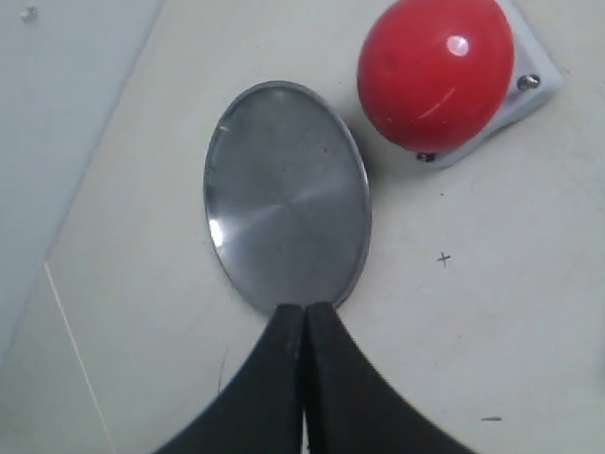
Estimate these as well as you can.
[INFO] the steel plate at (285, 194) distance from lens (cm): 44
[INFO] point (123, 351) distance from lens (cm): 73
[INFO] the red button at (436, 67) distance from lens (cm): 24
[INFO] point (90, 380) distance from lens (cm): 83
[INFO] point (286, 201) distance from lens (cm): 44
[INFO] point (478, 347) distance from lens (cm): 33
